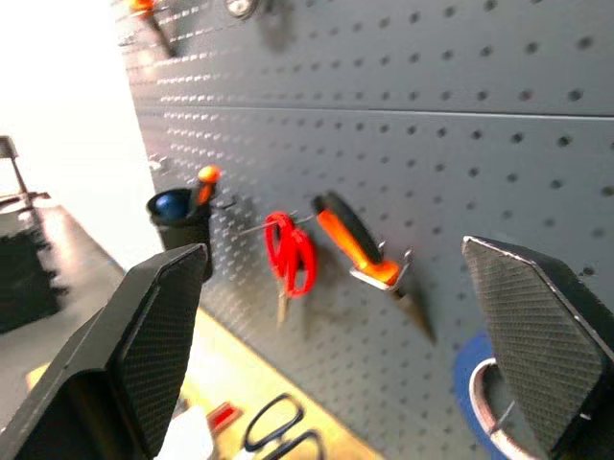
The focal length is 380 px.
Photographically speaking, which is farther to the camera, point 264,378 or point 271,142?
point 264,378

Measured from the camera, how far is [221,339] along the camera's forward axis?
64.5 cm

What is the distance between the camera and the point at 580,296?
0.068 meters

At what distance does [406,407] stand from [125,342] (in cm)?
39.3

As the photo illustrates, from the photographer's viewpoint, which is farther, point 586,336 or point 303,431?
point 303,431

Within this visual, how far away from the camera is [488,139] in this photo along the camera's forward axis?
23.2 cm

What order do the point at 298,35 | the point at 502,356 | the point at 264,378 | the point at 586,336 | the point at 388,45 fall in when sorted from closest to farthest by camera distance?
the point at 586,336 → the point at 502,356 → the point at 388,45 → the point at 298,35 → the point at 264,378

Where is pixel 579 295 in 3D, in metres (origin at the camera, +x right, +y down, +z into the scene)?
(0.051, 0.012, 0.068)

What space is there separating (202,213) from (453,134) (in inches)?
10.84

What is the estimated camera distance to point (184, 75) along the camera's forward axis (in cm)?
50.0

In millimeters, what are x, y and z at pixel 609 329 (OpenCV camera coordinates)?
(51, 17, 62)

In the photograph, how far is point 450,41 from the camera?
23.2 centimetres

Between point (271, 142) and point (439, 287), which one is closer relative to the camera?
point (439, 287)

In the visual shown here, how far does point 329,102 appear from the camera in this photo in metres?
0.324

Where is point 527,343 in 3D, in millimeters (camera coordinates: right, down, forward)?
(47, 24, 78)

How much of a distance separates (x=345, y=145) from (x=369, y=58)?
7.2 cm

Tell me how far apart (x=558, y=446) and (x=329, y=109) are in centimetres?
29.6

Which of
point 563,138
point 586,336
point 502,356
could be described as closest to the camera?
point 586,336

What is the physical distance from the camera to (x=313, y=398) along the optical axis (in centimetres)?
54.2

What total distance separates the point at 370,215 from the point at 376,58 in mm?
124

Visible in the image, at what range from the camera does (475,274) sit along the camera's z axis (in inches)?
3.99

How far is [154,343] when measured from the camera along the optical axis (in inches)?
2.77

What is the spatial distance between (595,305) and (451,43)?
0.701ft
